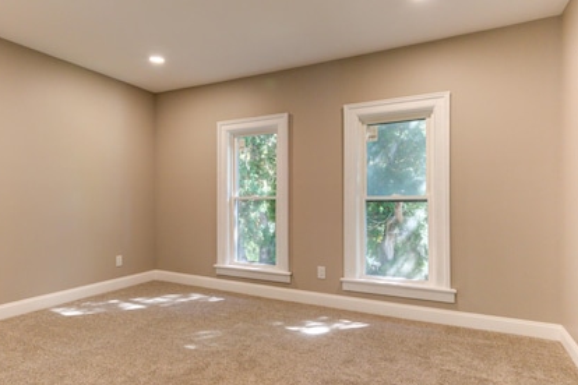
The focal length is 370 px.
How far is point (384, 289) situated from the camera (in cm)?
366

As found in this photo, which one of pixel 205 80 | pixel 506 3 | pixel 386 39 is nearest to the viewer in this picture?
pixel 506 3

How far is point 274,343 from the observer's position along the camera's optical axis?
2816 mm

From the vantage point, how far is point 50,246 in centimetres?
356

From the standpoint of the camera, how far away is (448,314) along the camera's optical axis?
3.43 meters

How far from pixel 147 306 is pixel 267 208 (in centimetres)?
170

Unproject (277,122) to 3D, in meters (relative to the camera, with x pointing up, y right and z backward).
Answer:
(0.79, -0.16, -4.20)

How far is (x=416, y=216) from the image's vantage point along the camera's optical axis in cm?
369

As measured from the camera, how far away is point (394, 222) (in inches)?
148

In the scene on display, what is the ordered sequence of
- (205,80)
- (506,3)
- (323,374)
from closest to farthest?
1. (323,374)
2. (506,3)
3. (205,80)

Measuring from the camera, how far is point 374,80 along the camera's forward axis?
3.77 metres

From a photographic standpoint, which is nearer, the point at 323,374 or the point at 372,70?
the point at 323,374

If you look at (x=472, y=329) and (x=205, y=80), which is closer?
(x=472, y=329)

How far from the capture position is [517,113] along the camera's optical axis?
3.28 meters

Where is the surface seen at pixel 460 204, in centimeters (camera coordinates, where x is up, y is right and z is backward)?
(-11, 147, -345)

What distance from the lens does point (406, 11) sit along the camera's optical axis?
2.98m

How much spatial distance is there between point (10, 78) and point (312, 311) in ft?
11.9

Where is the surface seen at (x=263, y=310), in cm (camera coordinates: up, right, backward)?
(-117, -27, -366)

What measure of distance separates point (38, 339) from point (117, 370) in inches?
37.3

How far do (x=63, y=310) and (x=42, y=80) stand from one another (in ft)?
7.55

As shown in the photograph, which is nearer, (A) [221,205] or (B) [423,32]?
(B) [423,32]

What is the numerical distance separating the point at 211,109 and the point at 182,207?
1.32 m

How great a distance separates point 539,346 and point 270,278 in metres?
2.40
